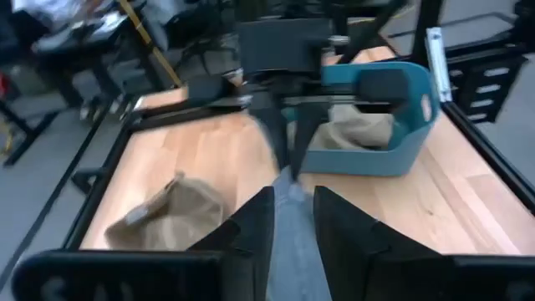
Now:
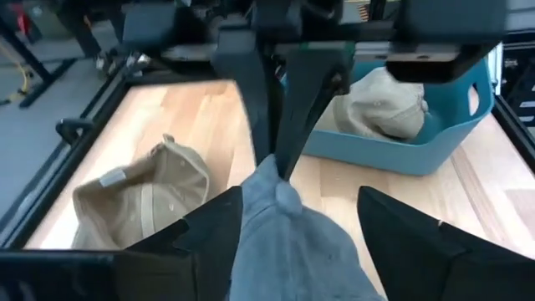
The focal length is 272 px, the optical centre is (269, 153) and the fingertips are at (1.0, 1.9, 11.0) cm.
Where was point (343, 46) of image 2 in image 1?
[326, 99]
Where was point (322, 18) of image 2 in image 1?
[313, 84]
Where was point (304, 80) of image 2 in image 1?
[304, 120]
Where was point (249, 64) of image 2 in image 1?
[269, 112]
